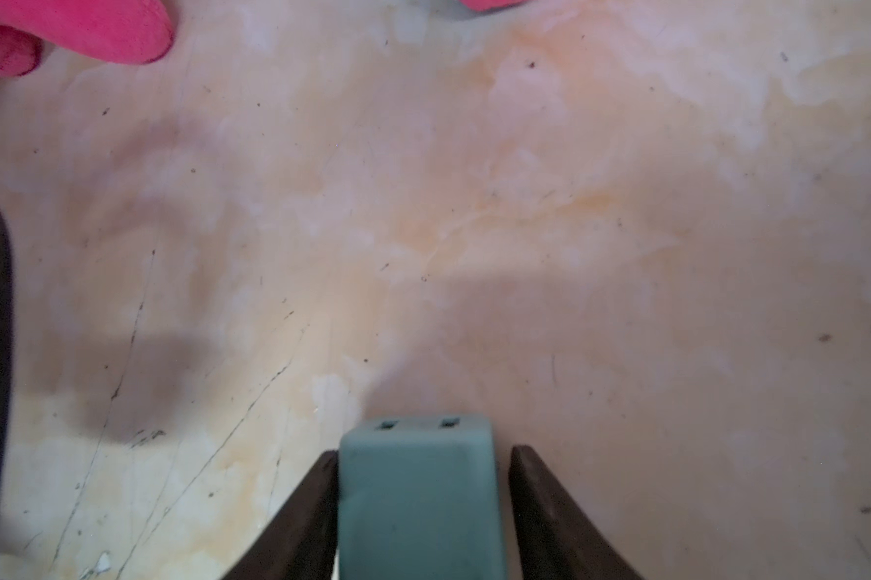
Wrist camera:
Operator: Tell the distance of the fingers tips to the adapter at (419, 500). [m] Just the number.
Robot: 0.016
